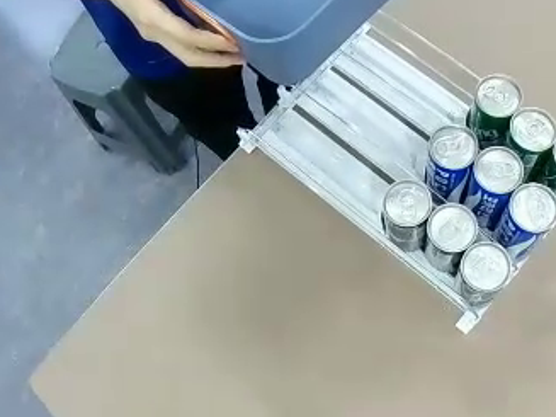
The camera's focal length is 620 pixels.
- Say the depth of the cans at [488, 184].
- 58.8 cm
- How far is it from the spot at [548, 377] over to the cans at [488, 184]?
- 25.2 cm
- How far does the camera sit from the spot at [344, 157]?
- 77.2 cm
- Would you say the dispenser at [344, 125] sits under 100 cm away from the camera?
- yes
